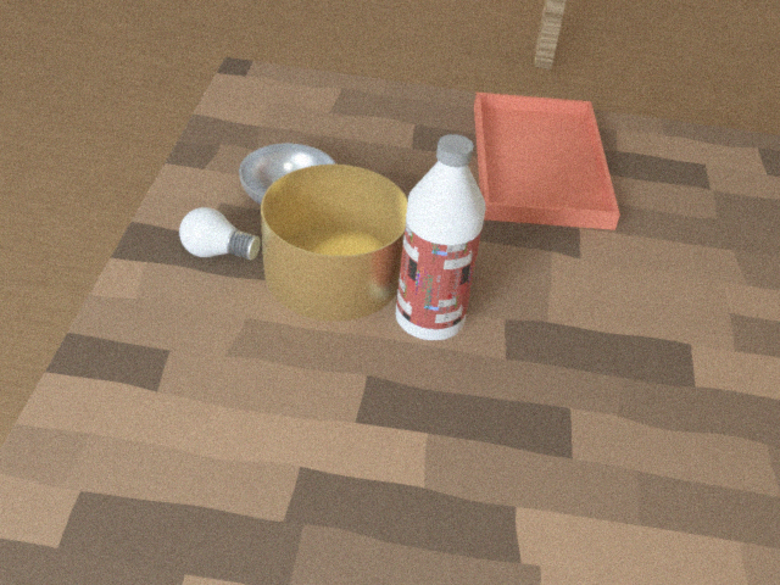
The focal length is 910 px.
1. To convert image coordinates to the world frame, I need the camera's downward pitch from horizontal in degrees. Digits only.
43
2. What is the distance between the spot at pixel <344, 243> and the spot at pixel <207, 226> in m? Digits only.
0.15
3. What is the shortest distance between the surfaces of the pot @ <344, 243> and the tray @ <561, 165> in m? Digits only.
0.12
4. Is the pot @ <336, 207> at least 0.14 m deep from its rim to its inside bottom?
Nope
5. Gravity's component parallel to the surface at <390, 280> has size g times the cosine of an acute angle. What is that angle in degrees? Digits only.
3
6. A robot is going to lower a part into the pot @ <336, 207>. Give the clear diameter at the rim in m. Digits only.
0.14
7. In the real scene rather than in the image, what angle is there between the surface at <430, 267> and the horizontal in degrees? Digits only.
90
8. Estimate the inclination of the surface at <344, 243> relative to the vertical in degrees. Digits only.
90
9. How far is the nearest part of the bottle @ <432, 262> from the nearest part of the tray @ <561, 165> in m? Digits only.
0.14
